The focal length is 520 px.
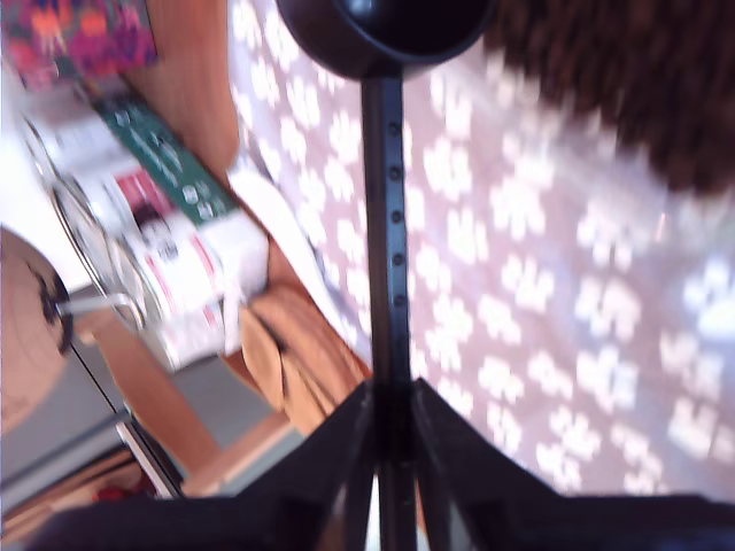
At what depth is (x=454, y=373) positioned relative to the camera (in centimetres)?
38.2

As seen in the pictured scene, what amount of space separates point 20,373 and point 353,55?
0.492 metres

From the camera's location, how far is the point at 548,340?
293 mm

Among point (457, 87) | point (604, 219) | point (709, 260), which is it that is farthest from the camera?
point (457, 87)

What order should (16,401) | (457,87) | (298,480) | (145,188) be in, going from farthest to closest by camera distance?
(145,188) → (16,401) → (457,87) → (298,480)

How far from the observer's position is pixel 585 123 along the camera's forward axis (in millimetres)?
173

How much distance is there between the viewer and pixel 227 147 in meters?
0.494

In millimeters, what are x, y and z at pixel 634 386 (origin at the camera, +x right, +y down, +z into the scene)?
(130, 53, 263)

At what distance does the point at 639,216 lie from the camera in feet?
0.722

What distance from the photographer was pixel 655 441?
0.886 ft

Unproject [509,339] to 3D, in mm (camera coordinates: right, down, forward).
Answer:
(82, 35, 318)

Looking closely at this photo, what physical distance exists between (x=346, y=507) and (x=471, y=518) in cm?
2.6

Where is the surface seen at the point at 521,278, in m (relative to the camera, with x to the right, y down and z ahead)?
(0.081, -0.002, 0.287)

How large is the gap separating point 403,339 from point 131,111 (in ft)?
1.902

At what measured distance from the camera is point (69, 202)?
21.75 inches

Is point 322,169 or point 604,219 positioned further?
point 322,169

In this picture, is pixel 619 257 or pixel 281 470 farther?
pixel 619 257

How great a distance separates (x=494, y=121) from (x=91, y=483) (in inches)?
80.87

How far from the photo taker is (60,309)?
51.5cm

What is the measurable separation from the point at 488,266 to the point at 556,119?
12.9 cm

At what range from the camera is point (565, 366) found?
0.293 m

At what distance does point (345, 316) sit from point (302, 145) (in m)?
0.158

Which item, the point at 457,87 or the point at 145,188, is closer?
the point at 457,87
